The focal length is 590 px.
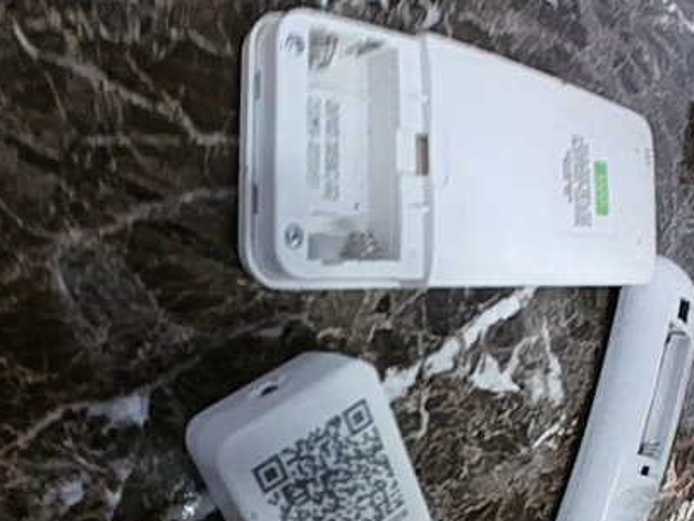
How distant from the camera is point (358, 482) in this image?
10.3 centimetres

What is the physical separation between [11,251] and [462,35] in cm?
12.2

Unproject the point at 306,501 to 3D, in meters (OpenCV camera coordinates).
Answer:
(-0.007, 0.042, 0.097)

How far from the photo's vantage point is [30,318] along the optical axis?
9.1 centimetres

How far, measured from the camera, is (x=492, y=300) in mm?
154

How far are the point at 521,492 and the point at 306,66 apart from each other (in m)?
0.134

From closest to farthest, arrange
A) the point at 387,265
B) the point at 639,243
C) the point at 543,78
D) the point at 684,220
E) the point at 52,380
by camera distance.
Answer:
the point at 52,380
the point at 387,265
the point at 543,78
the point at 639,243
the point at 684,220

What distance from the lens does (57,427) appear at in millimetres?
92

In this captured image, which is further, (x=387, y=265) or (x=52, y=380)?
(x=387, y=265)

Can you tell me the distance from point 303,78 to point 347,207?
0.028m

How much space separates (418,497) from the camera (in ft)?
0.367

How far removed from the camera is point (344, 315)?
0.416 ft

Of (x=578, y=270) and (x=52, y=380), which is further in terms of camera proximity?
(x=578, y=270)

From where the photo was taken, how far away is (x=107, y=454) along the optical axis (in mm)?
97

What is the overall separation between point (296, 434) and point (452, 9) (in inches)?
4.55

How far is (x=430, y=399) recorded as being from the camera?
14.1 cm

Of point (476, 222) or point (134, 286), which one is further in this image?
point (476, 222)

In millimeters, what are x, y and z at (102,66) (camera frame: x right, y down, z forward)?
(-44, -36, 98)

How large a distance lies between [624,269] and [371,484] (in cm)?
10.4

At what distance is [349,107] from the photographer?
122 millimetres

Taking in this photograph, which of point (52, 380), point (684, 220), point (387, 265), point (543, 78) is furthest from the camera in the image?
point (684, 220)

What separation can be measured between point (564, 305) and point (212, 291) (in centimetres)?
11.2

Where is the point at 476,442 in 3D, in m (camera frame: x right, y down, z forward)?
(0.035, 0.048, 0.151)
